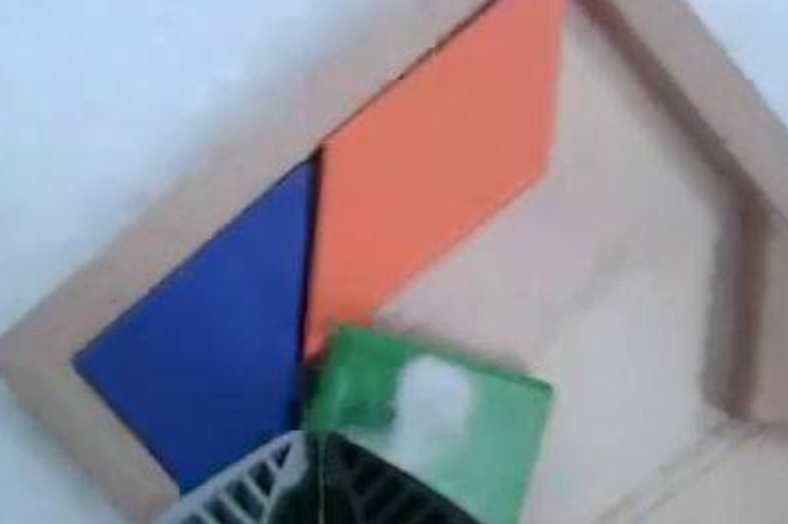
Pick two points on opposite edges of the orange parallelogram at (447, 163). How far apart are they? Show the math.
Physical size ≈ 2.6 cm
Endpoints: (386, 89), (492, 216)
Size in the image = √((492 - 386)² + (216 - 89)²) = 165 px
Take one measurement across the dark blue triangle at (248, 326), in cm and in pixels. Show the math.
Physical size ≈ 2.7 cm
Endpoints: (190, 258), (300, 387)
Size in the image = √((300 - 190)² + (387 - 258)²) = 170 px
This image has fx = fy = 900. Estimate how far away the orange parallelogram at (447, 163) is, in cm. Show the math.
Depth = focal length × physical size / size in the image = 900 × 2.6 / 165 = 14.2 cm
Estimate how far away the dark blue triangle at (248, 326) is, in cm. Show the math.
Depth = focal length × physical size / size in the image = 900 × 2.7 / 170 = 14.3 cm
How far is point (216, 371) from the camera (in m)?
0.141
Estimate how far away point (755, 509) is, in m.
0.152
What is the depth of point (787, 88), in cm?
15.2
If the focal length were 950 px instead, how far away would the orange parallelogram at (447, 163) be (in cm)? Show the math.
Depth = focal length × physical size / size in the image = 950 × 2.6 / 165 = 15.0 cm
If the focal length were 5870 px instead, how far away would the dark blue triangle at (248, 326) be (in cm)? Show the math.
Depth = focal length × physical size / size in the image = 5870 × 2.7 / 170 = 93.2 cm
